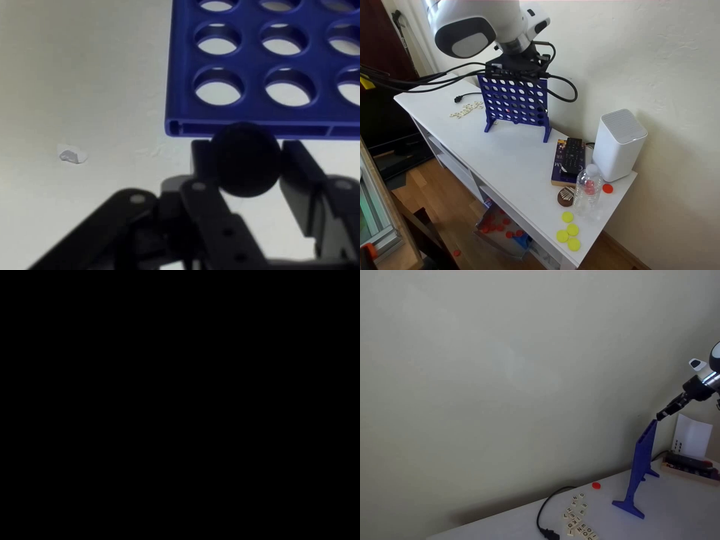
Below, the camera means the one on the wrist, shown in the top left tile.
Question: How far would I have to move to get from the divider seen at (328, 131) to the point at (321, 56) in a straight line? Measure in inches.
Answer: 1.6 in

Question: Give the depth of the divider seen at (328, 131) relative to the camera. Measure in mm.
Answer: 192 mm

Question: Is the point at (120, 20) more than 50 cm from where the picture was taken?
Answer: No

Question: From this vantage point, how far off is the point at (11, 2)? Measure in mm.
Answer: 311 mm

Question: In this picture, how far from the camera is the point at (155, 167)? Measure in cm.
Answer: 31.6 cm

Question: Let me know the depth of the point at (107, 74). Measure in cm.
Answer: 32.8 cm

